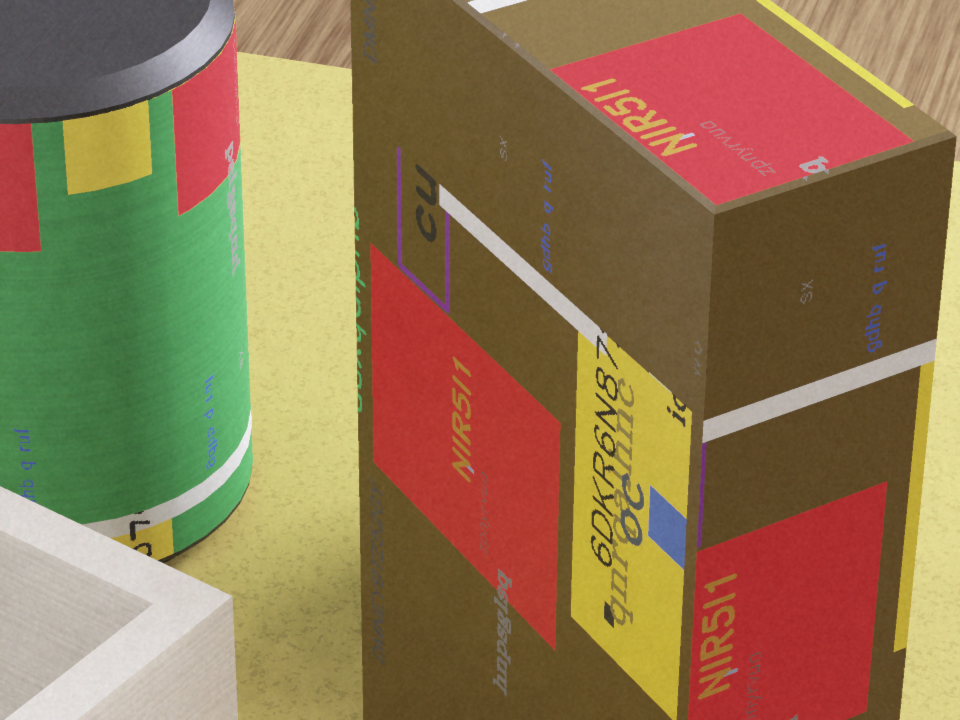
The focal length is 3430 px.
Q1. Please tell me the depth of point (x=213, y=594) as seen from the camera.
A1. about 18.2 inches

Q2. Does point (x=458, y=54) or point (x=385, y=665) sit farther from the camera?
A2. point (x=385, y=665)

Q3. Measured from the camera, is point (x=688, y=482) farther than point (x=14, y=93)?
A3. no

Q4. From this vantage point, how far off is point (x=769, y=361)?
A4. about 18.5 inches

